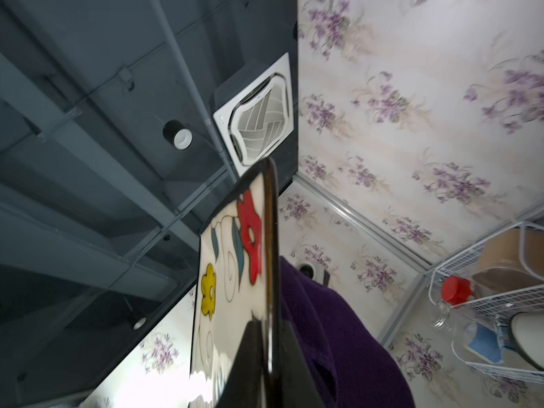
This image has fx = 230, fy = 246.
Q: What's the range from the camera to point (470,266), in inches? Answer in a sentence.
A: Relative to the camera, point (470,266) sits at a depth of 22 in.
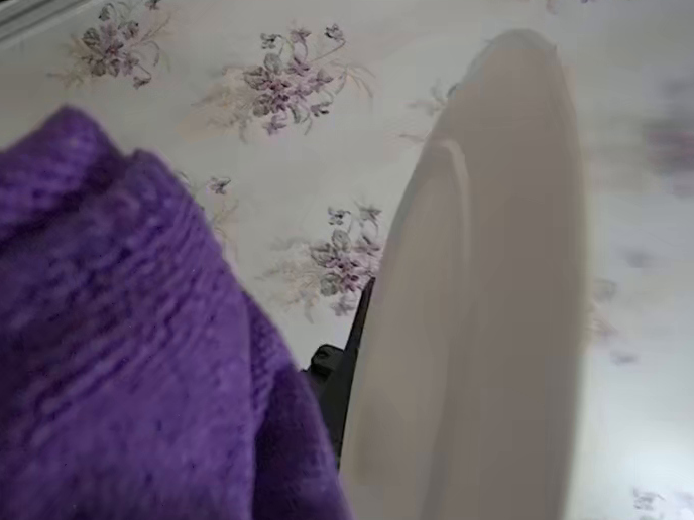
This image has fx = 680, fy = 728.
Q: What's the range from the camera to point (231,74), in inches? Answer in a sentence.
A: Relative to the camera, point (231,74) sits at a depth of 32 in.
